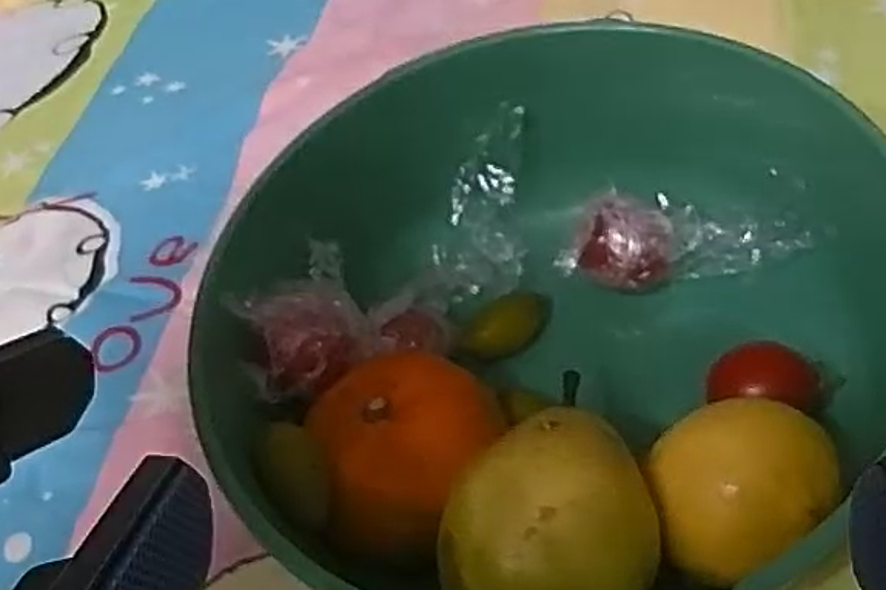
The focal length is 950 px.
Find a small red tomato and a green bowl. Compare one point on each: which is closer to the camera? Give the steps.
Small red tomato: at (760, 368), depth ≈ 27.6 cm
Green bowl: at (700, 119), depth ≈ 31.6 cm
Depths: 27.6 < 31.6
Closer to the camera: small red tomato
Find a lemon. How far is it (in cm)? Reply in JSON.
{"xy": [743, 479], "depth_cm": 22.4}
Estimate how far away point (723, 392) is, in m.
0.28
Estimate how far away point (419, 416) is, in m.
0.25
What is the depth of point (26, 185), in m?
0.43
